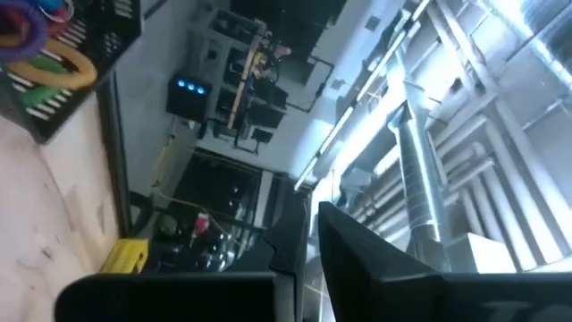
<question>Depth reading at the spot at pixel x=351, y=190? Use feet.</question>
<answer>approximately 11.6 ft</answer>
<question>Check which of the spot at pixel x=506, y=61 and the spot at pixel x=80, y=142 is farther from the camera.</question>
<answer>the spot at pixel x=506, y=61</answer>
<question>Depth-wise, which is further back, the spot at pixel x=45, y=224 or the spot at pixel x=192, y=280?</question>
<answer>the spot at pixel x=45, y=224</answer>
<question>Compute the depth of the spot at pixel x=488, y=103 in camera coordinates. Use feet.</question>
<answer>approximately 7.2 ft</answer>
